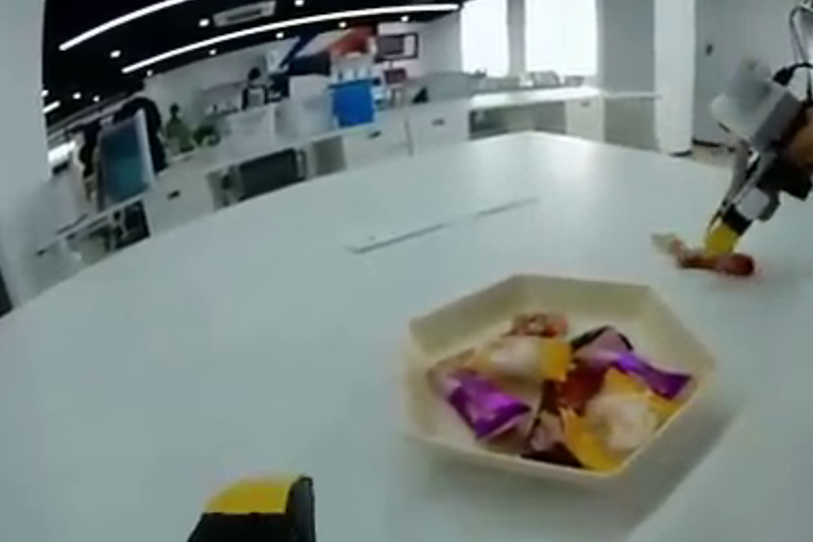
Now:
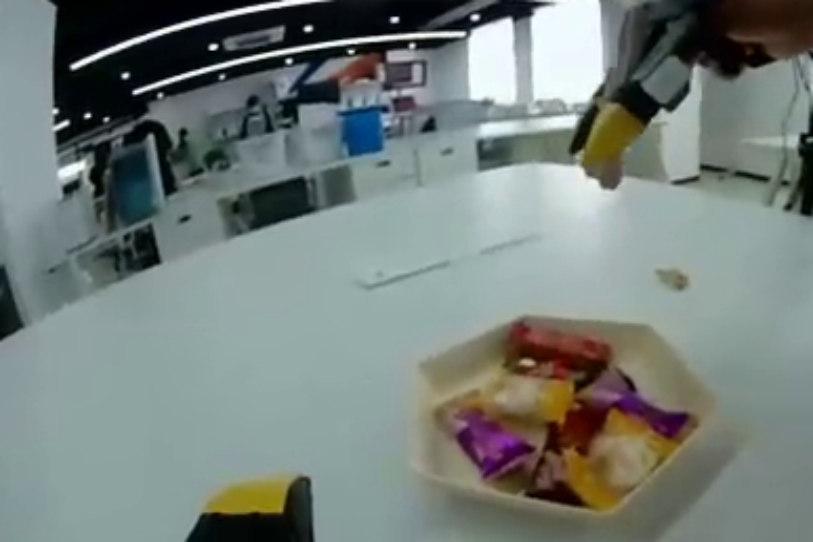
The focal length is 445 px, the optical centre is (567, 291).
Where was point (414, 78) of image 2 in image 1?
[406, 51]
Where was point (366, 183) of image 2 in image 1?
[357, 153]
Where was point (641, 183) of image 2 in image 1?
[636, 153]
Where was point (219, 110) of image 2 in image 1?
[211, 85]
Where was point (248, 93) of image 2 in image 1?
[246, 66]
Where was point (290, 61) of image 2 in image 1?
[281, 35]
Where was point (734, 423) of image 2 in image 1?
[734, 385]
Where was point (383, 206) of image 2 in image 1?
[374, 174]
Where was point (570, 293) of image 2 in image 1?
[565, 255]
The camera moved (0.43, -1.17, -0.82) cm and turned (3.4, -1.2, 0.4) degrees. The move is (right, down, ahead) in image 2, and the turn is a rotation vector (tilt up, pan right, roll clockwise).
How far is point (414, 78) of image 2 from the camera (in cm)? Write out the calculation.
In image 1: (406, 51)
Lens distortion: too large to triangulate
Estimated depth ≈ 483.0 cm
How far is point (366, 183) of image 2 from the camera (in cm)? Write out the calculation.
In image 1: (357, 153)
Lens distortion: too large to triangulate
Estimated depth ≈ 221.8 cm
